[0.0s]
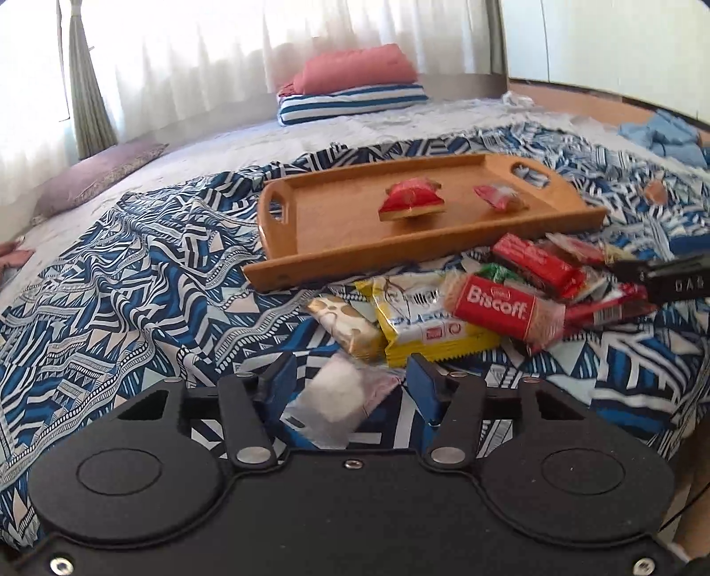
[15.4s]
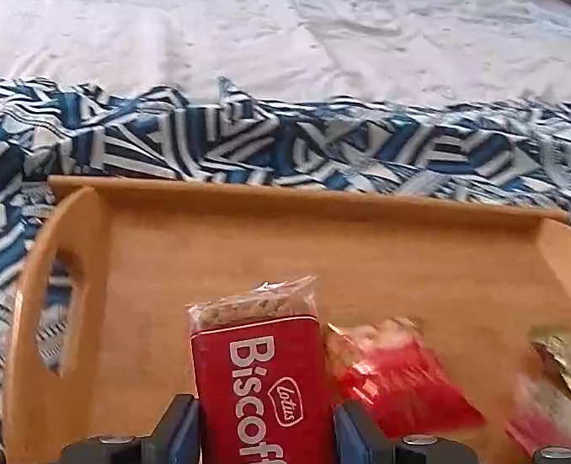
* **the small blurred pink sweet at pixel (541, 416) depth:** 258 mm.
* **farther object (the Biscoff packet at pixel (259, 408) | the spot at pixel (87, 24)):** The spot at pixel (87, 24).
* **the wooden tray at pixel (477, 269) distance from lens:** 401 mm.
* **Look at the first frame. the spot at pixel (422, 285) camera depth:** 222 mm.
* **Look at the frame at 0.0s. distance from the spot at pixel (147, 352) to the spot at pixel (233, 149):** 894 mm.
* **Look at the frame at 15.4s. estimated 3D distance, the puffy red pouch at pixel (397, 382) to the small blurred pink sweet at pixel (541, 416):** 71 mm.
